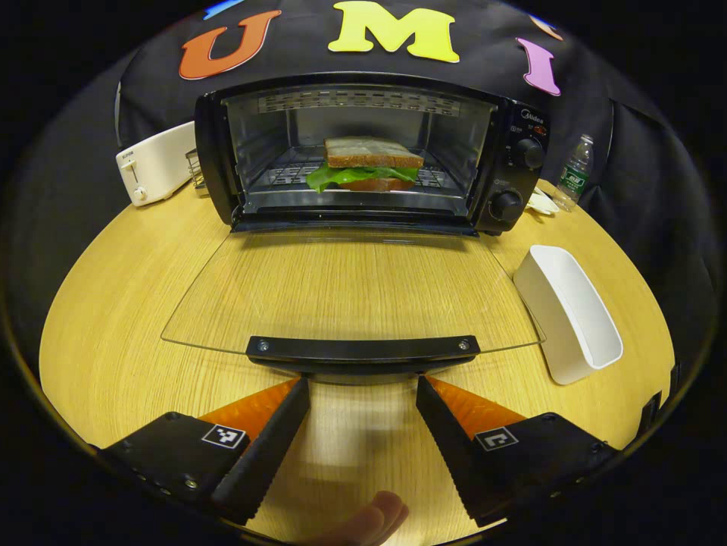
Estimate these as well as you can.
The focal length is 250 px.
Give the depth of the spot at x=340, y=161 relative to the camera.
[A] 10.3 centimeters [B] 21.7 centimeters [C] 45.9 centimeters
[B] 21.7 centimeters
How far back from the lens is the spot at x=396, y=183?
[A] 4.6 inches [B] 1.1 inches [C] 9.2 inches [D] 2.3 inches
[C] 9.2 inches
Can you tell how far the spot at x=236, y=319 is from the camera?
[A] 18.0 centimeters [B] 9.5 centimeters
[A] 18.0 centimeters
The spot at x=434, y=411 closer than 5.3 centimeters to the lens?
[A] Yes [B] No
[B] No
